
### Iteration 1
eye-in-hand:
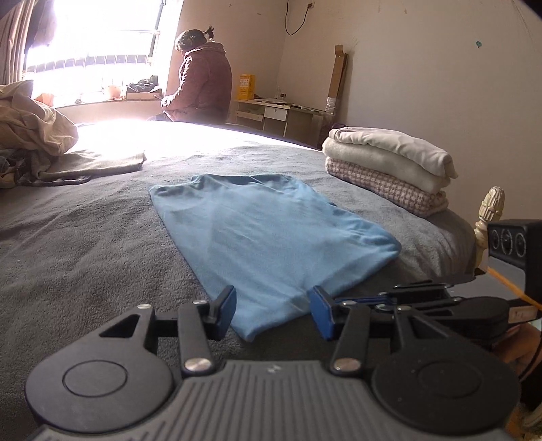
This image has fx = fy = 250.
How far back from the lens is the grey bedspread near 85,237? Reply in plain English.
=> The grey bedspread near 85,237 sits about 235 millimetres away.
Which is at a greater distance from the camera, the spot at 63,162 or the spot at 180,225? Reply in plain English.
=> Looks like the spot at 63,162.

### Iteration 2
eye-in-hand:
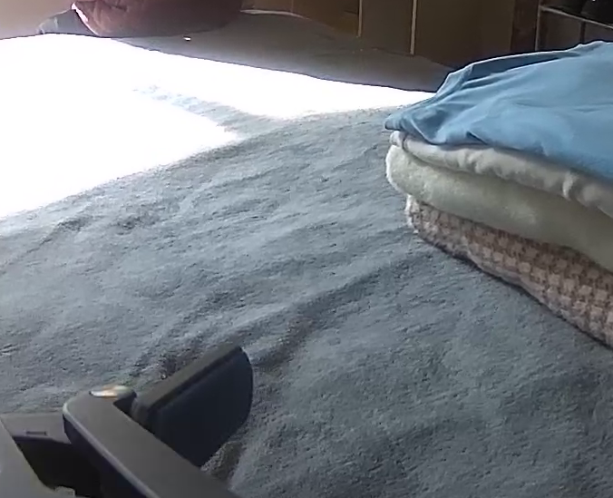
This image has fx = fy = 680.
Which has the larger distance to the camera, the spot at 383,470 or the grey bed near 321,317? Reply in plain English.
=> Probably the grey bed near 321,317.
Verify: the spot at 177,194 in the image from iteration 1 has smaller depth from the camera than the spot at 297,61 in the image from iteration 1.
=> Yes
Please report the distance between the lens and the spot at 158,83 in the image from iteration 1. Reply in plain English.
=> About 2132 millimetres from the camera.
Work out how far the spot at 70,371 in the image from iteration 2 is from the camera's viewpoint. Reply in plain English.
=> I'd say 442 millimetres.
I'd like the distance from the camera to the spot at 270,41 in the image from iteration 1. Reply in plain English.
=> 2229 millimetres or so.
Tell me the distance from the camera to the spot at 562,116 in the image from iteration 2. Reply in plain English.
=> 398 millimetres from the camera.
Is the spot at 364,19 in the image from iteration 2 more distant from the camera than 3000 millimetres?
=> No
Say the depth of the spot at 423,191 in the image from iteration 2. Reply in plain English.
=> 517 millimetres from the camera.
